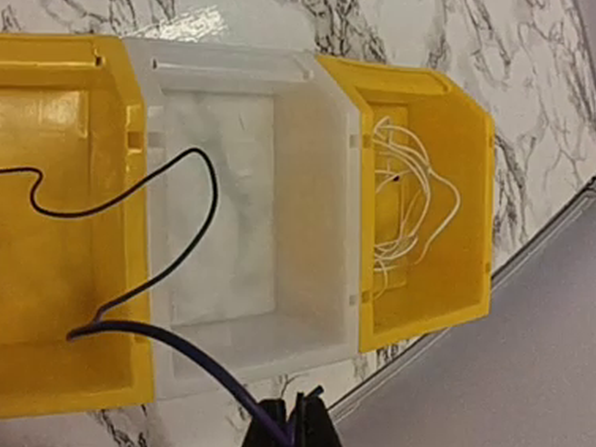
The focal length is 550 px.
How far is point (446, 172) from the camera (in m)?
0.379
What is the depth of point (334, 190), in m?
0.298
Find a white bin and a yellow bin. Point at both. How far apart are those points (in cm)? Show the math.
White bin: at (264, 296), depth ≈ 34.9 cm
Yellow bin: at (433, 292), depth ≈ 37.3 cm
Gap in the image plane ≈ 12.1 cm
Depth gap = 37.3 - 34.9 = 2.4 cm
Total distance = sqrt(gap in the image plane^2 + depth gap^2) = sqrt(12.1^2 + 2.4^2) = 12.3 cm
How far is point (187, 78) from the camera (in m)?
0.297
